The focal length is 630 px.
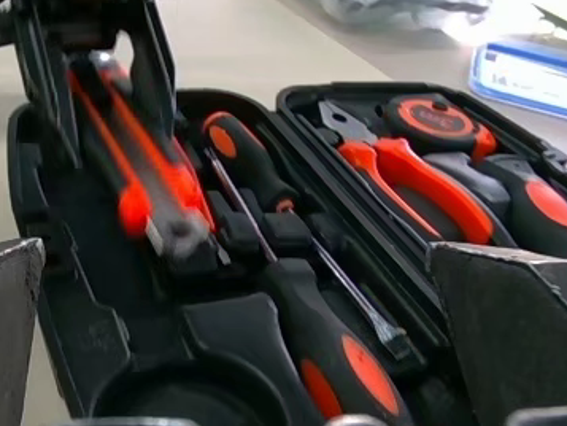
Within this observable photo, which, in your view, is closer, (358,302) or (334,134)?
(358,302)

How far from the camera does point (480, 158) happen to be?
379 mm

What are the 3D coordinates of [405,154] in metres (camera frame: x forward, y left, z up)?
(0.336, -0.062, 0.030)

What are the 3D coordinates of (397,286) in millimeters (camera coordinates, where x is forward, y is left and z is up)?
(252, -44, -29)

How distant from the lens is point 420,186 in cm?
32.5

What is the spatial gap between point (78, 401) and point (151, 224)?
8.6 cm

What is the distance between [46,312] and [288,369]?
8.4cm

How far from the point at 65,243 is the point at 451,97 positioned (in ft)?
0.956

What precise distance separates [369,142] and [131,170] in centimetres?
14.4

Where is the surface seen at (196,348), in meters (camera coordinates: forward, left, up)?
(0.204, 0.029, -0.045)

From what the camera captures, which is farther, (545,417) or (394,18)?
(394,18)

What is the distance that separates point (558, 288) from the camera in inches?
2.94

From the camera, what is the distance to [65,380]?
0.185m

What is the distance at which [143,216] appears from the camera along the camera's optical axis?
0.822ft

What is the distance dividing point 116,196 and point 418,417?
5.79 inches

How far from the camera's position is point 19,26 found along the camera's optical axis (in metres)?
0.260

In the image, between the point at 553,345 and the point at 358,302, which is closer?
the point at 553,345

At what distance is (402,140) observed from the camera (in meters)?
0.348

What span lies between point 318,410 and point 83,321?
0.083 metres

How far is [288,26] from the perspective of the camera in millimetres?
599

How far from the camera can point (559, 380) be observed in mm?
71

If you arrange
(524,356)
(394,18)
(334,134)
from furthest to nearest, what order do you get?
(394,18) > (334,134) > (524,356)

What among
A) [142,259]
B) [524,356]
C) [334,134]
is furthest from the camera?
[334,134]
